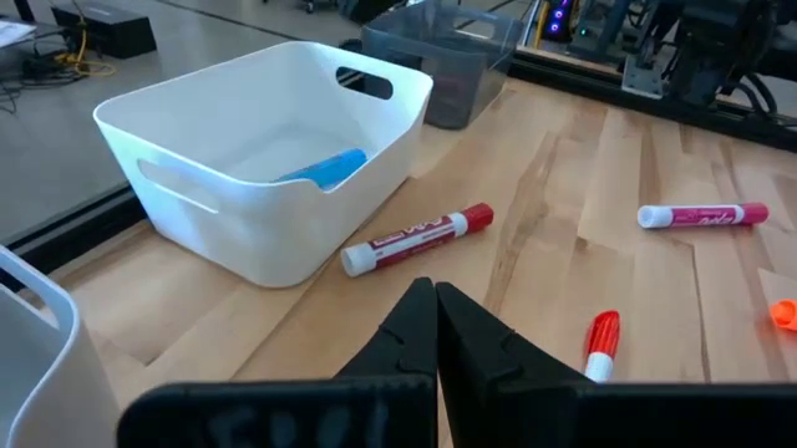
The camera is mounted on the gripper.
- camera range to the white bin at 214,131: 30.2 cm.
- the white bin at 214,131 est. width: 19.4 cm.
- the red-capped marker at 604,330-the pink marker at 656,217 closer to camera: The red-capped marker.
